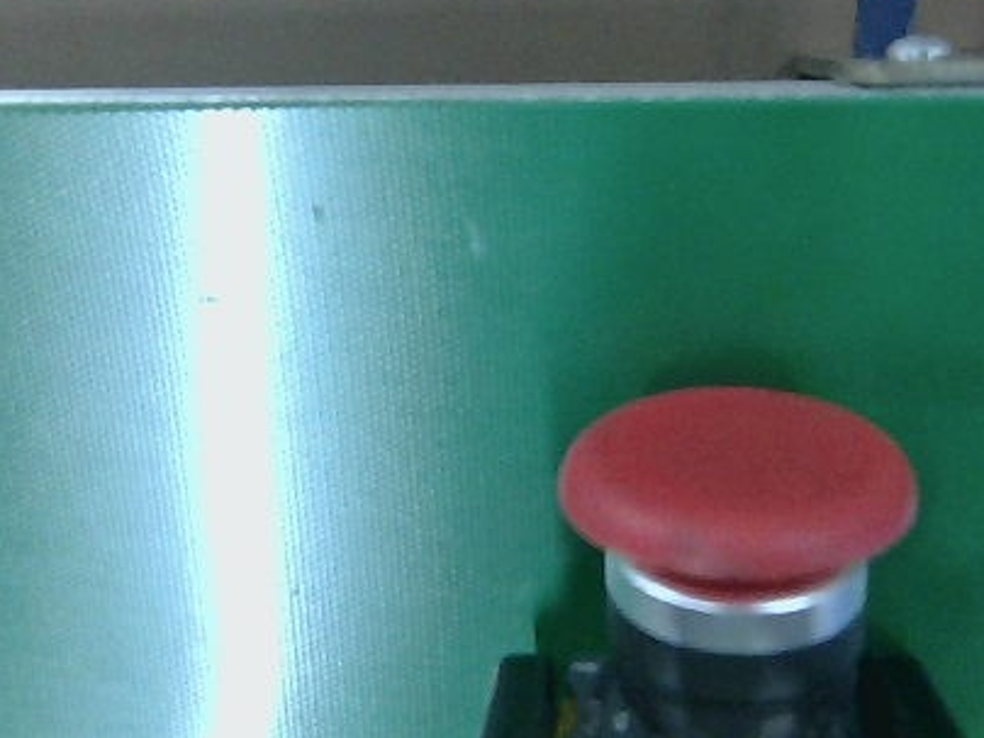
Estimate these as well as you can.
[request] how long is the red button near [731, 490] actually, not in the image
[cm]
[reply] Physically, the red button near [731, 490] is about 4 cm in length.
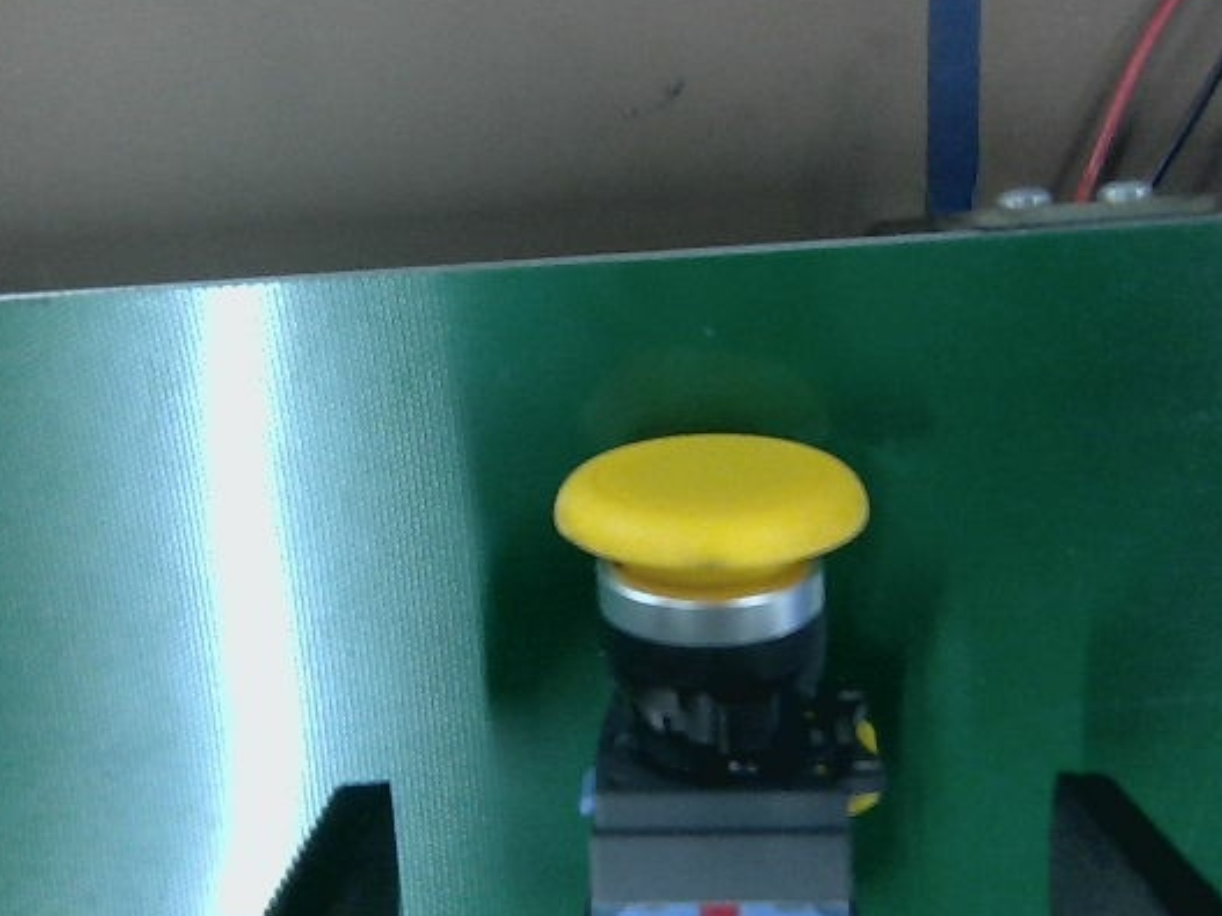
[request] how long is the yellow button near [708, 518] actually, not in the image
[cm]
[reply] Physically, the yellow button near [708, 518] is about 4 cm in length.
